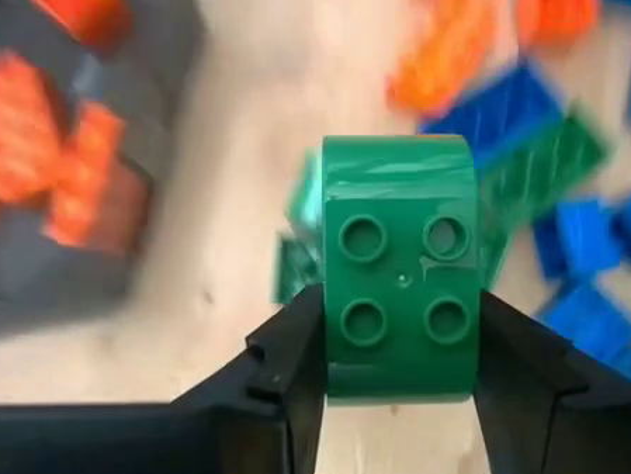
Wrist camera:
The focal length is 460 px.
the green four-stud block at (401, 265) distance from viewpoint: 8.7 cm
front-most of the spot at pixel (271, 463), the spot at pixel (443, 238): the spot at pixel (271, 463)
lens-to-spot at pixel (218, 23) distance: 25.7 cm
